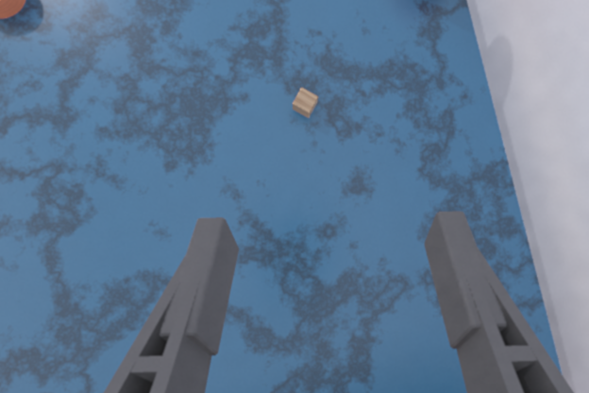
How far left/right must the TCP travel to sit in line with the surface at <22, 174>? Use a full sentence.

The arm's lateral step to align the jaws with the surface at <22, 174> is 30.5 cm to the left.

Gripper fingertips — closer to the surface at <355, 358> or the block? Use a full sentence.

Between the block and the surface at <355, 358>, the end-of-arm tool is nearest to the block.

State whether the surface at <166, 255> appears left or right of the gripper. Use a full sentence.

To line up with the surface at <166, 255>, the gripper must shift left.

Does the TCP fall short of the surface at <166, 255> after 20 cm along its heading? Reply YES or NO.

NO

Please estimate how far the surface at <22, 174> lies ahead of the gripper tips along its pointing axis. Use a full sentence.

Projected onto the approach axis, the distance from the fingertips to the surface at <22, 174> comes to 16.3 cm.

